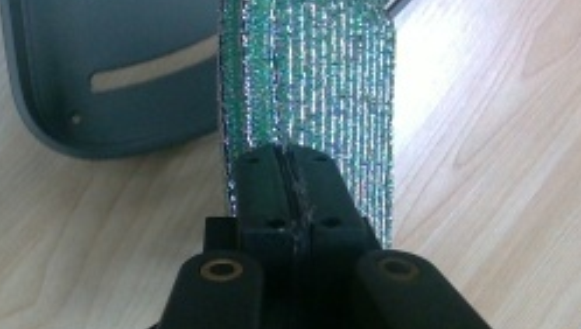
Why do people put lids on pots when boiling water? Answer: A lid traps heat and steam, so the water boils faster.
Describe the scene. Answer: A black gripper reaches in from the bottom of the view over a light wood-grain surface. A sparkly, striped green and silver item lies at its fingertips. Part of a dark tray-like object with rounded corners and a long slot is at the upper left.
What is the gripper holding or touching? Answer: It seems to be holding or touching a flat, glittery striped item in green and silver.
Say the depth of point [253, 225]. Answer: 8.2 cm
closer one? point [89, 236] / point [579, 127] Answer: point [89, 236]
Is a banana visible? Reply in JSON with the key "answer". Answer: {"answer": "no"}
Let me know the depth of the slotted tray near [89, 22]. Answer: 20.0 cm
